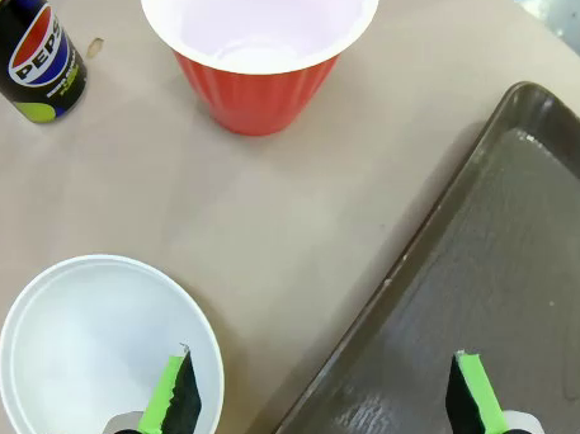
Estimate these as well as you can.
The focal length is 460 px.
measured depth of point 147,174 ... 25.5 centimetres.
point 37,156 depth (from camera) ... 25.3 centimetres.
point 439,404 camera range ... 23.7 centimetres.
point 290,353 vs point 536,27 farther ... Point 536,27.
point 481,339 z distance from camera ... 24.6 centimetres.
point 413,104 observed depth ... 27.5 centimetres.
point-to-point distance point 536,27–point 290,353 ... 29.4 centimetres.
